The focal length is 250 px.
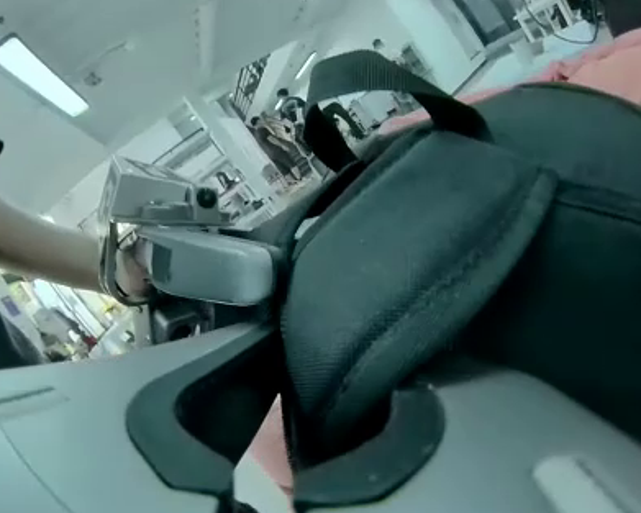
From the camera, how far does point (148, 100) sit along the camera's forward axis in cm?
263.6

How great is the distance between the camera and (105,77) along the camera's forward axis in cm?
162.5

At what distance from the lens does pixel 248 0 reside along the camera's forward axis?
199.3 cm

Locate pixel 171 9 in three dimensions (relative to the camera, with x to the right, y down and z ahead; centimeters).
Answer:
(-146.2, -242.7, 141.5)

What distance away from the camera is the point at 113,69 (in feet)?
5.295

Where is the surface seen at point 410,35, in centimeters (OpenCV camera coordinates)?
(174.6, -374.6, 319.8)

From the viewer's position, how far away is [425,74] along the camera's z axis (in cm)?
358.2

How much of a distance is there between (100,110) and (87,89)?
53.5 centimetres

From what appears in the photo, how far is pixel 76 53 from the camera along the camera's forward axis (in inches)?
41.84

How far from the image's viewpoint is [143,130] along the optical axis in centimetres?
279.4

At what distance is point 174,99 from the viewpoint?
2.811 m

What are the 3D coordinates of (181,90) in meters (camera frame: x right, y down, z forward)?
(-2.090, -2.440, 2.815)

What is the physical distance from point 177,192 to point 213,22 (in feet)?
10.590

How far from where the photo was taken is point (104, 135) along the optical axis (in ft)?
8.117
